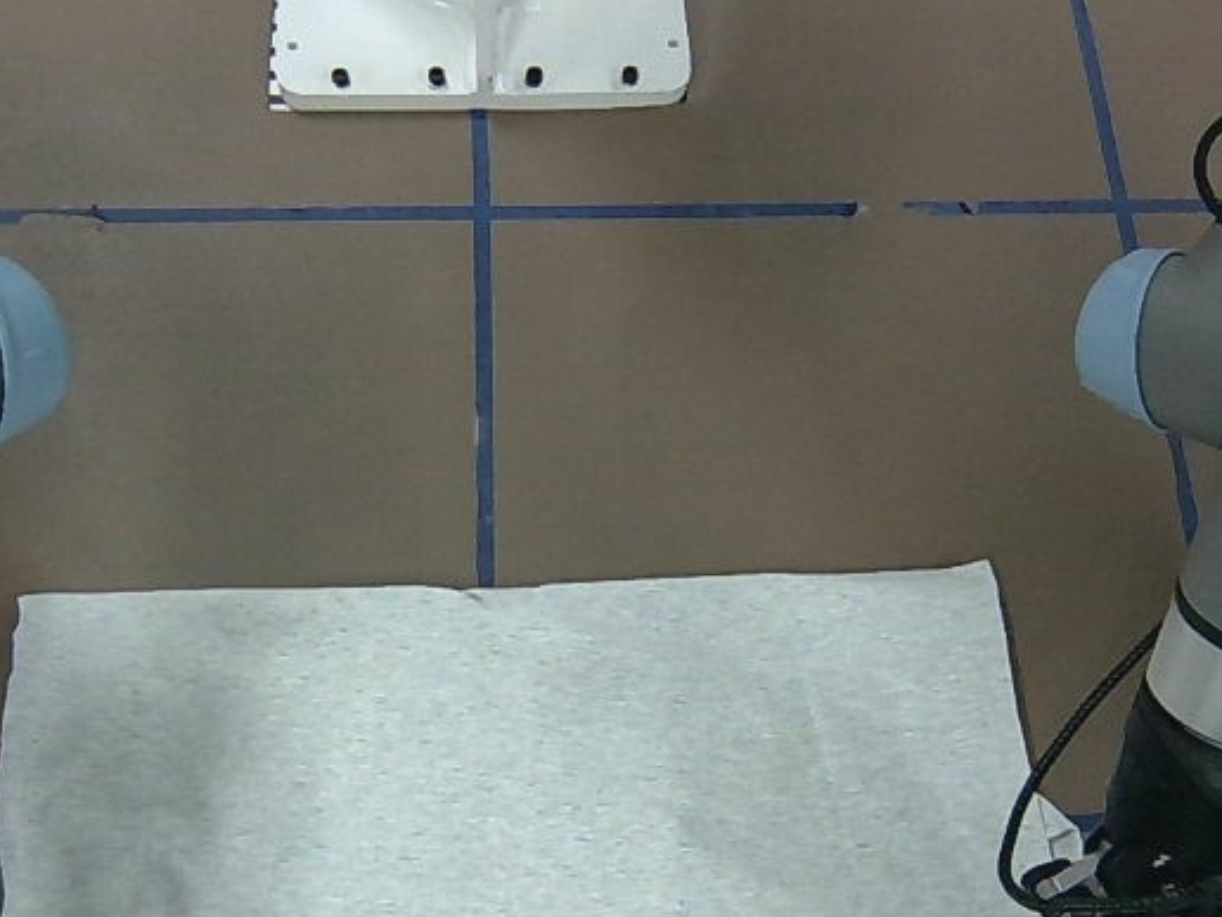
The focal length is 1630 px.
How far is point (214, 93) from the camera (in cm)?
102.5
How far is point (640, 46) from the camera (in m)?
1.044
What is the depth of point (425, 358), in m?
0.959
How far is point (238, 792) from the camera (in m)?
0.829
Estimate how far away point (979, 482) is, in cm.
93.4
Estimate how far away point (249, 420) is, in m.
0.931
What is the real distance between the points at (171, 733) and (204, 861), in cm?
7.1
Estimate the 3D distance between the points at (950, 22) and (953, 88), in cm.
5.3
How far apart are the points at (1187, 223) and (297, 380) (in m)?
0.559
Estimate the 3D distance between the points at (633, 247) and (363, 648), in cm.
31.3
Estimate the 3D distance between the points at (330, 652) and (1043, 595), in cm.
39.3
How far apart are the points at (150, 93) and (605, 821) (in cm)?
55.1
